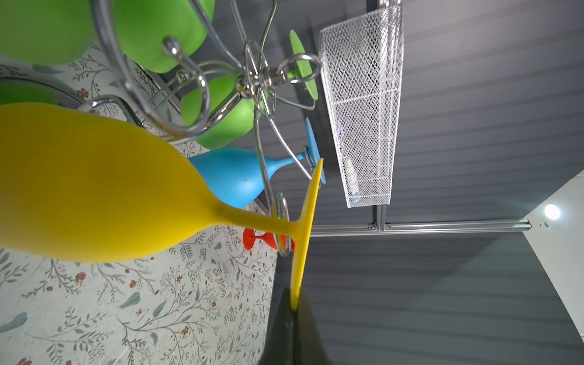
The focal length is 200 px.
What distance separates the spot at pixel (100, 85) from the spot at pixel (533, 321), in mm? Approximately 1198 mm.
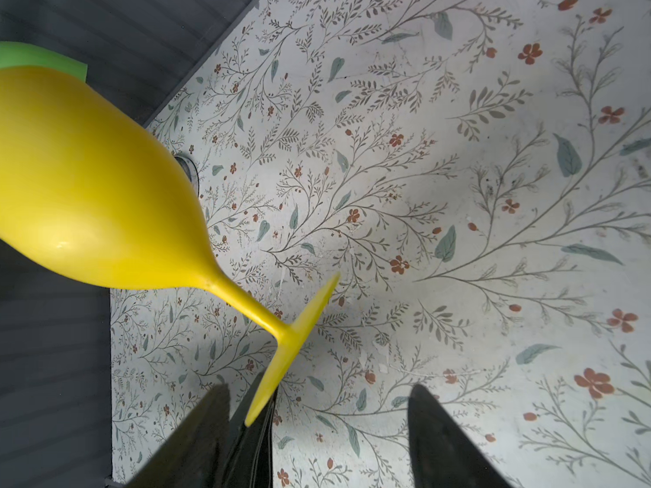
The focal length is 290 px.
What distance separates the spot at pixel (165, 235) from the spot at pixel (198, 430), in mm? Approximately 84 mm.
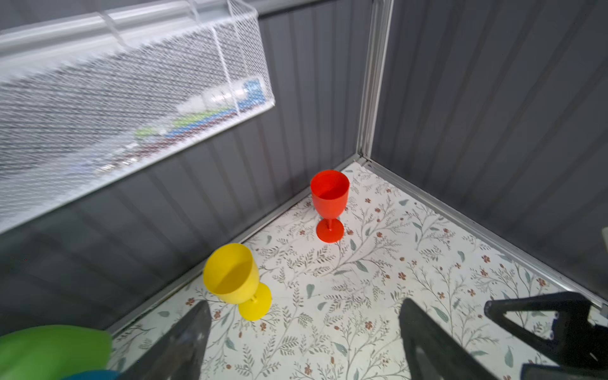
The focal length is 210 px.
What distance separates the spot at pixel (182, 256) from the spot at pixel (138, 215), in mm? Approximately 162 mm.
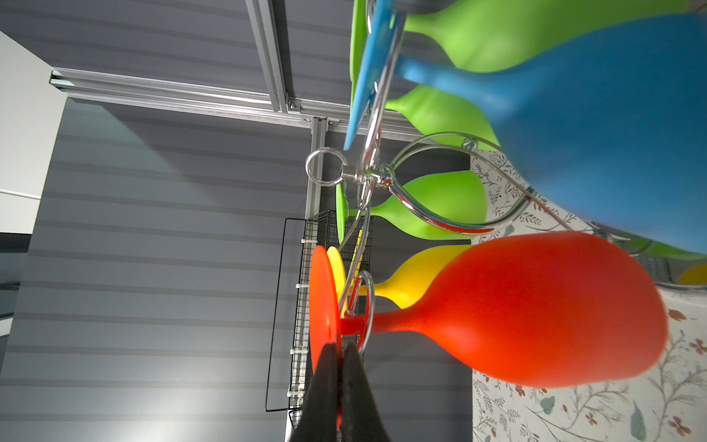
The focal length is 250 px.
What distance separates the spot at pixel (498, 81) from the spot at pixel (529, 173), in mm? Approximately 40 mm.
